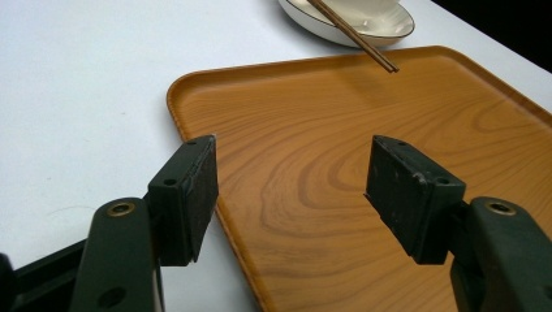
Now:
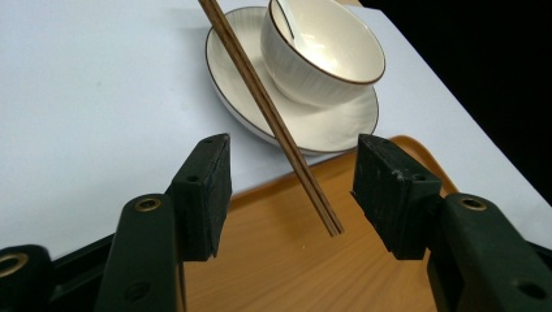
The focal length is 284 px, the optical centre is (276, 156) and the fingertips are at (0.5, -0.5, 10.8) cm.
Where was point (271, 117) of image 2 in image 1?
[330, 14]
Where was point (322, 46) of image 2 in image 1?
out of view
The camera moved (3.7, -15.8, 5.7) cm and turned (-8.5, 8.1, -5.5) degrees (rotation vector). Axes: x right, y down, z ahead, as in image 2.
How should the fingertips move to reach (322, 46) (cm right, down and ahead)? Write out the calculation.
Match in image 1: out of view, so can't triangulate
Depth ≈ 27.6 cm
Right of the camera = (x − centre x) × depth ÷ focal length = (322 − 276) × 27.6 ÷ 284 = 4.5 cm
Down from the camera = (y − centre y) × depth ÷ focal length = (46 − 156) × 27.6 ÷ 284 = -10.7 cm
Offset = (right, down, depth) − fingertips = (4.5, -10.7, 27.6) − (0.5, -0.5, 10.8) = (4.0, -10.2, 16.8) cm
Between the fingers? no
